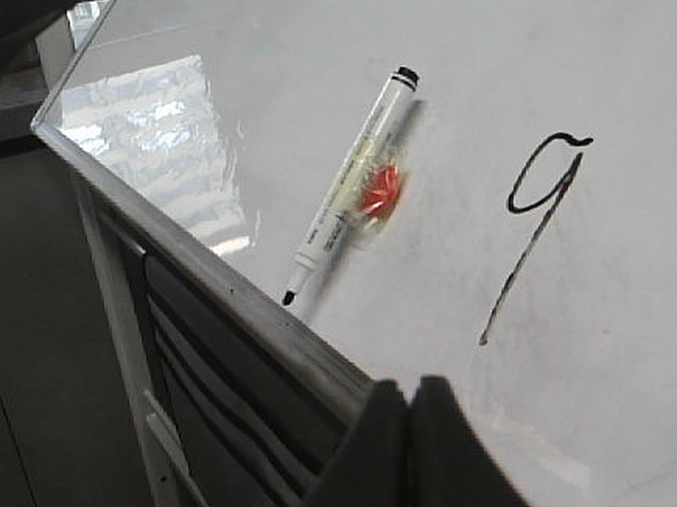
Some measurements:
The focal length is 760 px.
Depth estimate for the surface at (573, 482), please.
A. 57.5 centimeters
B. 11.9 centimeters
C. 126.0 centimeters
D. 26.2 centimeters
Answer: D
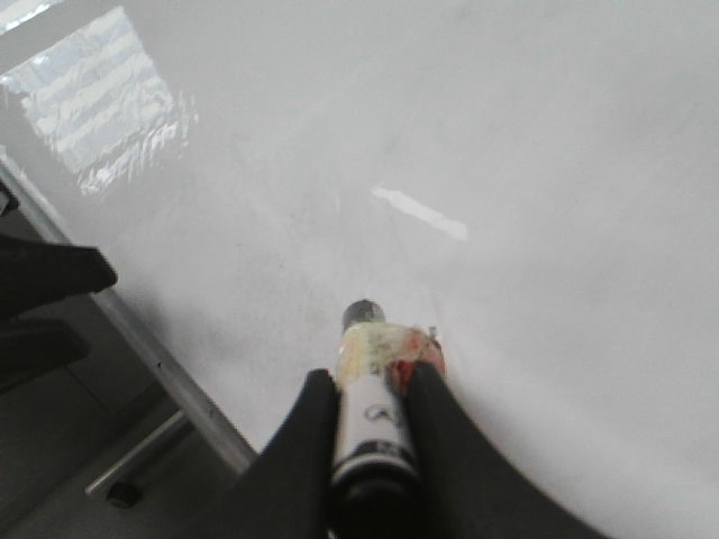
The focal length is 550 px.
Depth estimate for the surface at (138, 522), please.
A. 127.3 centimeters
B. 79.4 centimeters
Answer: A
